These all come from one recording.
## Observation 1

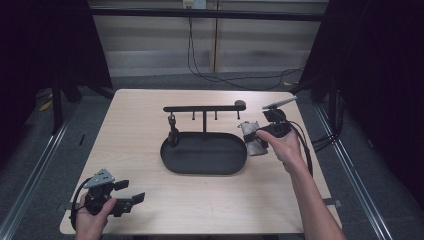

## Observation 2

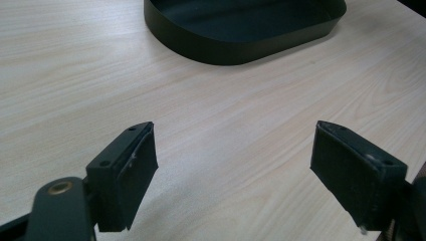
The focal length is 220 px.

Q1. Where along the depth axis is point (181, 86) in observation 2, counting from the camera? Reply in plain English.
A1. The camera is separated from point (181, 86) in observation 2 by 194 mm.

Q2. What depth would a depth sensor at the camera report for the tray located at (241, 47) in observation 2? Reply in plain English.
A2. The camera is separated from the tray located at (241, 47) in observation 2 by 207 mm.

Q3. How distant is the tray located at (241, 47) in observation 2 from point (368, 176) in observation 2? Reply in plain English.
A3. The estimated distance from the tray located at (241, 47) in observation 2 to point (368, 176) in observation 2 is 166 mm.

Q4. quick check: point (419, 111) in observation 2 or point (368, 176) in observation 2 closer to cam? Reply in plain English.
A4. Between point (419, 111) in observation 2 and point (368, 176) in observation 2, the one more in the foreground is point (368, 176) in observation 2.

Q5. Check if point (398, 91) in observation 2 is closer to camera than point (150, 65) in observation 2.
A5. No

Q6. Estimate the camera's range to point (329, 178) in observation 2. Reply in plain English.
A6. Measured from the camera, point (329, 178) in observation 2 is 87 mm away.

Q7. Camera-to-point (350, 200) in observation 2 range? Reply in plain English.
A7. Seen from the camera, point (350, 200) in observation 2 lies at a depth of 76 mm.

